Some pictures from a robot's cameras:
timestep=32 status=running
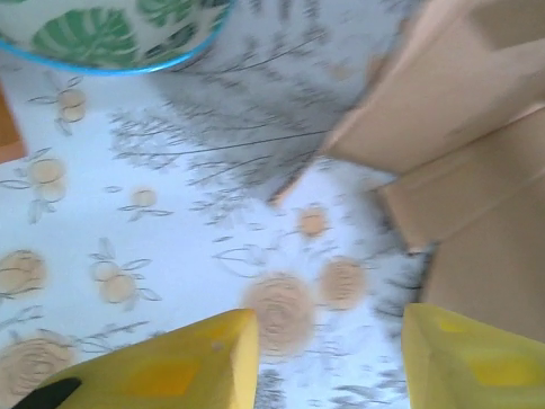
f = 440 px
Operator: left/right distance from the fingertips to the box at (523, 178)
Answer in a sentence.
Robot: To be in line with the box at (523, 178), the fingertips should slide 15.6 cm right.
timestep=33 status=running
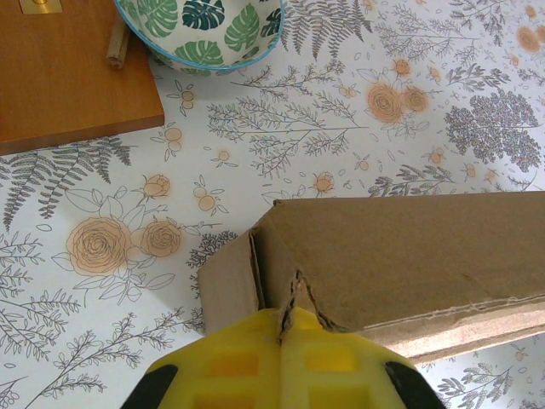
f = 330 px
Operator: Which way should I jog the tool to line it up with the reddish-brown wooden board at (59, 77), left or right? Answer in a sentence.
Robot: Relative to the gripper, the reddish-brown wooden board at (59, 77) is on the left.
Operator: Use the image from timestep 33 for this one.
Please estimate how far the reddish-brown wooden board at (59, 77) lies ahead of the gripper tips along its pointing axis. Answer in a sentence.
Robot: The gripper's remaining advance to be level with the reddish-brown wooden board at (59, 77) is 17.4 cm.
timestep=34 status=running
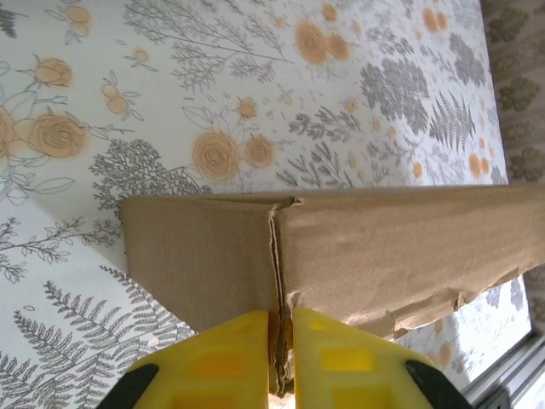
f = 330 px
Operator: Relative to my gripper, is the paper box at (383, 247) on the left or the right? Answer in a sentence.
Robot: From the hand's current position, the paper box at (383, 247) is to the right.
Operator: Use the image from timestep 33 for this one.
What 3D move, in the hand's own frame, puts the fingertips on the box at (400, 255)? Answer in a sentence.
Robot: I can touch the box at (400, 255) with my fingertips by moving 3.6 cm right, 1.4 cm up and 1.5 cm forward.
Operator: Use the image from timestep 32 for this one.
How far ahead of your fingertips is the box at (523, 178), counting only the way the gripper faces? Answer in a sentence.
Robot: Looking down the gripper's axis, the fingertips are behind the box at (523, 178) by 24.1 cm.
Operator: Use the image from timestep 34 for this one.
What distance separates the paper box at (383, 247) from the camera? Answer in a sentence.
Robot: From the lens, the paper box at (383, 247) is about 12.8 cm away.
